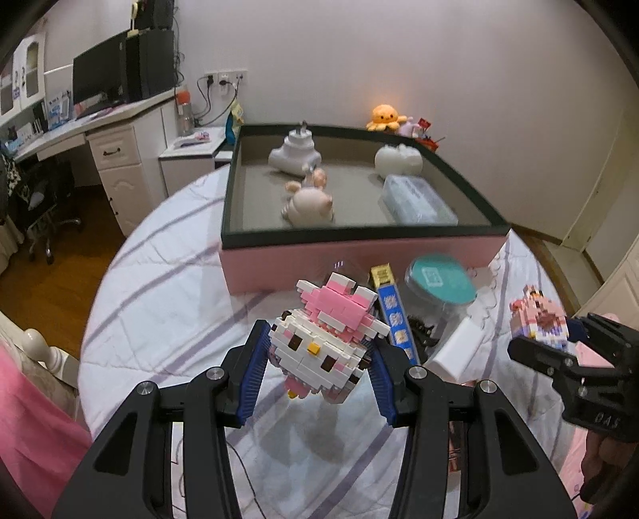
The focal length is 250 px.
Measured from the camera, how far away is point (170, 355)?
136mm

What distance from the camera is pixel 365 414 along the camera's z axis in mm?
129

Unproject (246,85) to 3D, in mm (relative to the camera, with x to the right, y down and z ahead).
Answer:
(-361, -957, 1043)

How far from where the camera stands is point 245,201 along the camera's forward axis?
0.843 feet

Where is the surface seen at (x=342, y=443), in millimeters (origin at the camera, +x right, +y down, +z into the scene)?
(17, 105, 115)

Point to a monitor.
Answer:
(100, 84)

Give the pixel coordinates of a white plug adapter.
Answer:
(294, 155)

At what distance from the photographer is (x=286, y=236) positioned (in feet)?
0.50

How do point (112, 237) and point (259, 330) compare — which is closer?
point (259, 330)

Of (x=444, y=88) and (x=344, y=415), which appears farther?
(x=444, y=88)

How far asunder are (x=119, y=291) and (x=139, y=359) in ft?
0.23

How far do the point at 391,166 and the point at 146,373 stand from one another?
0.35 m

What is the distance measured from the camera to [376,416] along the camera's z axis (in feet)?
0.42

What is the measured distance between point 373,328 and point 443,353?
72mm

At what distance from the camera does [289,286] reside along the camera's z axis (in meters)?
0.19

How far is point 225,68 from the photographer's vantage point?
951 millimetres

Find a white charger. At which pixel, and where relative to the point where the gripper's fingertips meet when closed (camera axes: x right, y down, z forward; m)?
(455, 349), offset (0.089, 0.020, -0.002)

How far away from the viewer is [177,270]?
0.18 m

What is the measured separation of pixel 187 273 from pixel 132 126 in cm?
97.3

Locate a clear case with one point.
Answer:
(417, 198)

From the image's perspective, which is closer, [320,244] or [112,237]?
[320,244]

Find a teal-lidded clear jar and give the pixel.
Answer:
(439,280)

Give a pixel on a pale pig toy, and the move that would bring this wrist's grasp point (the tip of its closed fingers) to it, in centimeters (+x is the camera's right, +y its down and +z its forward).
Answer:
(309, 199), offset (-0.3, -8.9, 7.6)
